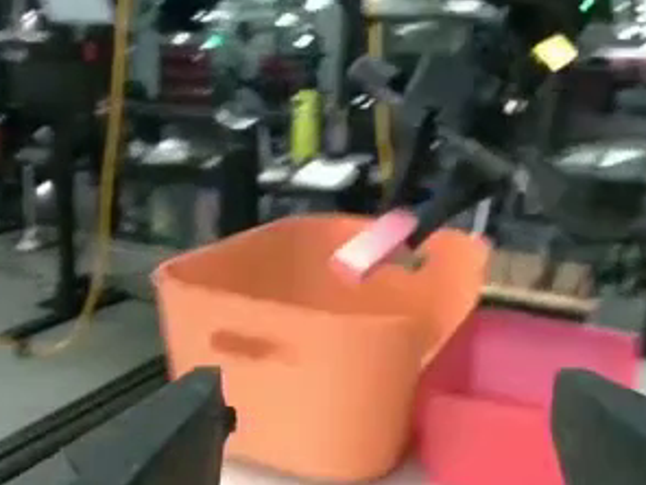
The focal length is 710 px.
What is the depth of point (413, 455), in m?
0.491
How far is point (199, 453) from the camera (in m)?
0.092
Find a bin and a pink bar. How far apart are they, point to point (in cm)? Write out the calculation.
Bin: pixel (300, 339), depth ≈ 40.9 cm
Pink bar: pixel (378, 245), depth ≈ 49.4 cm
Offset in the image plane ≈ 8.0 cm
Depth offset = 49.4 - 40.9 = 8.5 cm
Straight-line distance = sqrt(offset in the image plane^2 + depth offset^2) = sqrt(8.0^2 + 8.5^2) = 11.7 cm
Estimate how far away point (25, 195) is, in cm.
428.4
